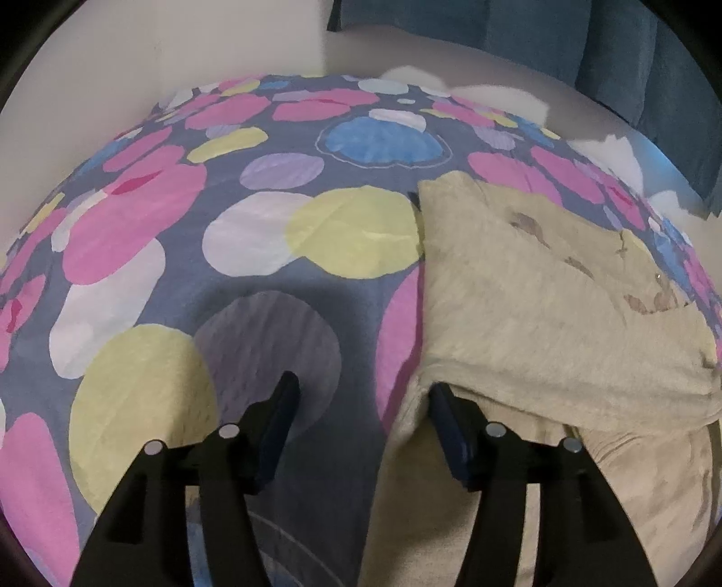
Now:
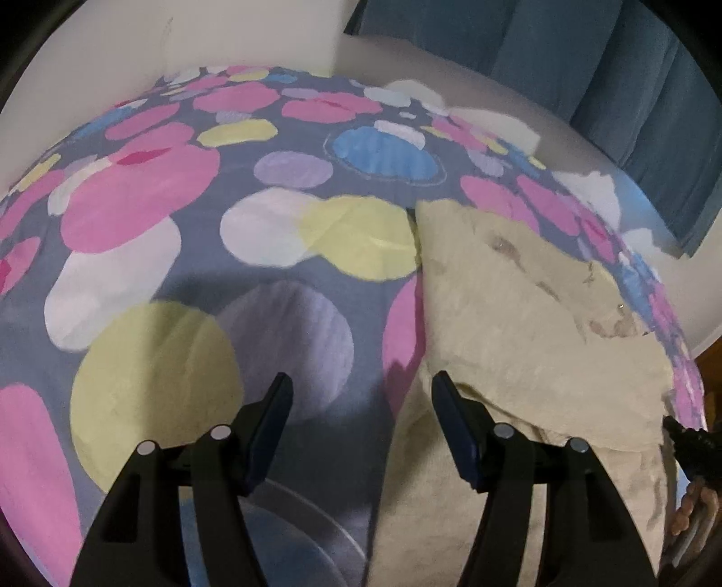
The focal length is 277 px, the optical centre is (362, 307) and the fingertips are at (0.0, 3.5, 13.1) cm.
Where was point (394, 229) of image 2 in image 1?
[393, 219]
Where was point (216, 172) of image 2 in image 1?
[202, 187]
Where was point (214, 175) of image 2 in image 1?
[200, 190]
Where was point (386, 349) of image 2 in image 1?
[379, 354]
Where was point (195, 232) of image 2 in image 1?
[179, 250]
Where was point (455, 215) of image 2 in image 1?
[463, 193]
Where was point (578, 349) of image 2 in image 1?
[616, 330]
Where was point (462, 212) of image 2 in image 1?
[471, 189]
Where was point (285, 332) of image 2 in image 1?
[264, 348]
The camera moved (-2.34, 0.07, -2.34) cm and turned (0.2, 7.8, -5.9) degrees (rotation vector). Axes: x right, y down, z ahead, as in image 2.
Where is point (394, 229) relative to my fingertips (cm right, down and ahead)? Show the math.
Same point in image 1: (393, 219)
Lens distortion: small
Without the rotation = (393, 219) rotated by (-0.2, -7.8, 5.9) degrees = (364, 222)
Shift in x = 364 - 394 = -30 px
Pixels from centre = 364 - 362 = 2 px
Depth = (focal length · move right - pixels from centre · move ahead) / shift = (277 · (-2.34) - 2 · (-2.34)) / (-30) = (-648.18 - (-4.68)) / (-30) = -643.5 / (-30) = 21.4 cm
Right of the camera ≈ 2.6 cm
Down from the camera ≈ -6.2 cm
Offset = (right, down, depth) - fingertips = (2.6, -6.2, 21.4) - (0.0, 3.5, 13.1) = (2.6, -9.7, 8.3) cm
Between the fingers? no
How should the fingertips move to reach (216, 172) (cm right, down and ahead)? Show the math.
Same point in image 1: (202, 187)
Lens distortion: significant, but it mostly cancels in the depth
Without the rotation = (202, 187) rotated by (-0.2, -7.8, 5.9) degrees = (162, 158)
Shift in x = 162 - 216 = -54 px
Pixels from centre = 162 - 362 = -200 px
Depth = (focal length · move right - pixels from centre · move ahead) / shift = (277 · (-2.34) - (-200) · (-2.34)) / (-54) = (-648.18 - 468) / (-54) = -1116.18 / (-54) = 20.7 cm
Right of the camera ≈ -13.5 cm
Down from the camera ≈ -12.4 cm
Offset = (right, down, depth) - fingertips = (-13.5, -12.4, 20.7) - (0.0, 3.5, 13.1) = (-13.5, -15.9, 7.6) cm
Between the fingers? no
